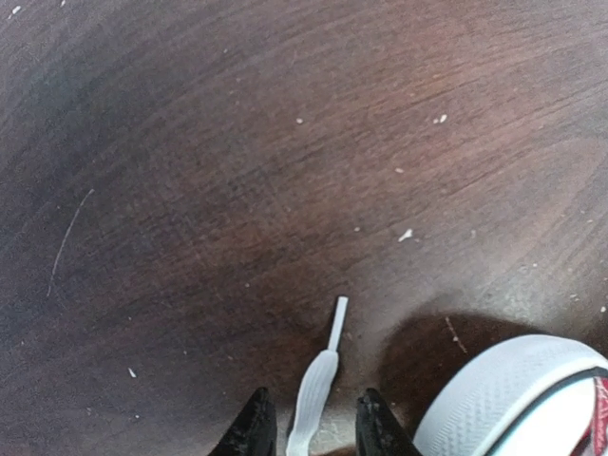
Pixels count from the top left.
> Find the depth of the surface at (334, 380).
110 millimeters.
> From the camera's viewpoint, is the surface at (246, 225) closer in than the surface at (464, 435)?
Nope.
> Distance between the surface at (246, 225) and the surface at (559, 46) please
178 millimeters.
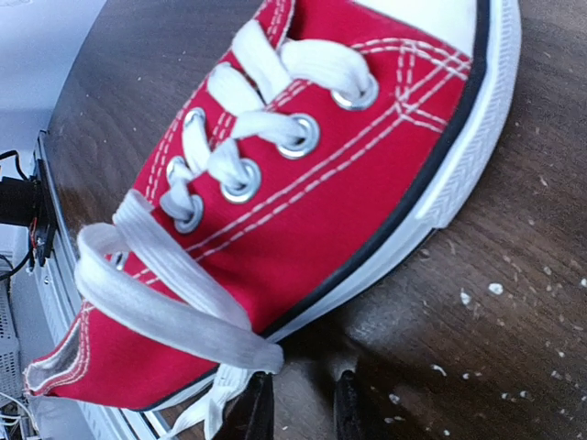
> Find the depth of the surface at (496, 192).
80 millimeters.
> From the camera's viewpoint, is the surface at (301, 354) closer in than the surface at (221, 137)?
Nope.
> Distance between the surface at (301, 354) and the surface at (333, 114) please
86 millimeters.
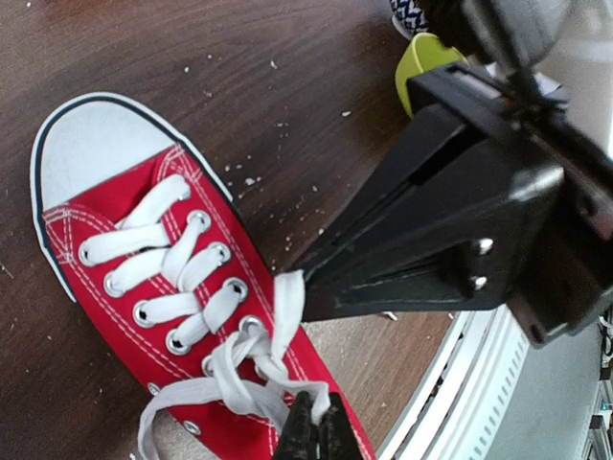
> Find the depth of the surface at (436, 114).
90 millimeters.
> From the camera's viewpoint, is the surface at (176, 312) closer in than the surface at (466, 414)?
Yep.
> Distance between the surface at (146, 147) and the surface at (515, 204) please
136 millimeters.
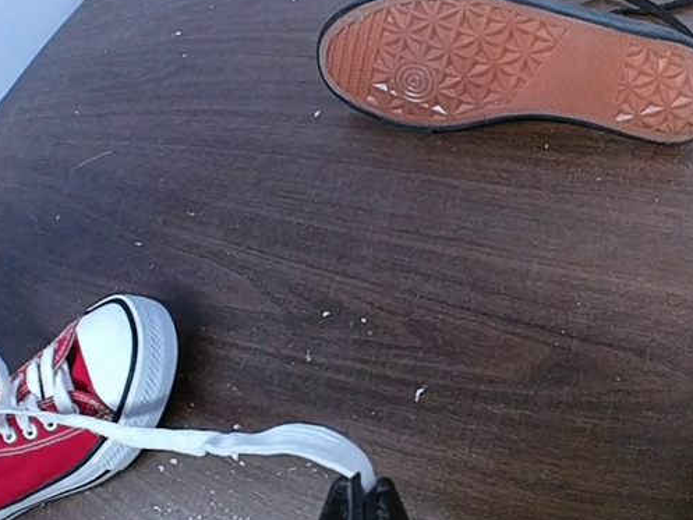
> Find the depth of the surface at (155, 353).
233 millimeters.
> From the camera's viewpoint, is the surface at (165, 268) closer in than the surface at (537, 46)?
Nope.
> Distance between the surface at (537, 46) and the surface at (91, 442) please
325 millimeters.
